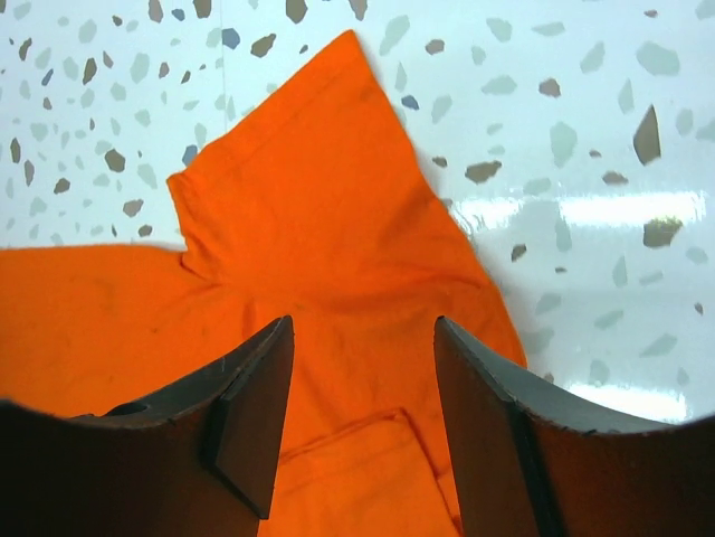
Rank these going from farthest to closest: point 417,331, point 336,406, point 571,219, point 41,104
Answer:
point 41,104
point 336,406
point 417,331
point 571,219

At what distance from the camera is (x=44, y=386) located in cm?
37.6

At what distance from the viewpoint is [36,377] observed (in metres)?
0.378

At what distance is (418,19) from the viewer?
241 millimetres

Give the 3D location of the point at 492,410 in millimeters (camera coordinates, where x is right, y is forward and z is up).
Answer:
(23, 81, -25)

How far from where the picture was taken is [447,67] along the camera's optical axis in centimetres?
23.9

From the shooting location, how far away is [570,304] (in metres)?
0.231

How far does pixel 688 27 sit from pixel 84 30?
0.385m

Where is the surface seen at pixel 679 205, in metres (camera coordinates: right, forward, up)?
(0.151, 0.209, 0.034)

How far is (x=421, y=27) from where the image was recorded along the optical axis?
241 mm

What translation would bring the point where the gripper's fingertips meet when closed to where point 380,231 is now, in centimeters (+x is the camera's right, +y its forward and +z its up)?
(1.0, 11.0, 4.4)

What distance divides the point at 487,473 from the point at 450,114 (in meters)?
0.203

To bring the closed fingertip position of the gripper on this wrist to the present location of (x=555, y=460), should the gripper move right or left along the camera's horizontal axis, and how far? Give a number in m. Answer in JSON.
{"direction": "right", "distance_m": 0.025}

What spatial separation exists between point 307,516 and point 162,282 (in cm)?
19.2

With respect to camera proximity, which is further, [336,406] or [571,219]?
[336,406]

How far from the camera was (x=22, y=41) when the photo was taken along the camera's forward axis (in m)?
0.346

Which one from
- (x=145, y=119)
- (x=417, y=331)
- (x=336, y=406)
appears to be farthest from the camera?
(x=145, y=119)

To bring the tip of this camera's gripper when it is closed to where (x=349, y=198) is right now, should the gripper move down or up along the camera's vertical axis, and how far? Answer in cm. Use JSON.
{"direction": "up", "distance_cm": 6.4}

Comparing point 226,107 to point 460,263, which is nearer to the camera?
point 460,263

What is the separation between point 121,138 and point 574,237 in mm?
316

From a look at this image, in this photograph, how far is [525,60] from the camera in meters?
0.225

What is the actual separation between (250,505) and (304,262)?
0.194 metres

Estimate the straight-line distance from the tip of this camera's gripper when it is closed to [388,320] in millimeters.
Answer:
114

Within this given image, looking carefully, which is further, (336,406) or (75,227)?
(75,227)

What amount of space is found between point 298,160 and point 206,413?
0.732 ft

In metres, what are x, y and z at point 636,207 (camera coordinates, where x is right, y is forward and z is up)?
(0.134, 0.215, 0.034)

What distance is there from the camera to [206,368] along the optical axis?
0.323 feet
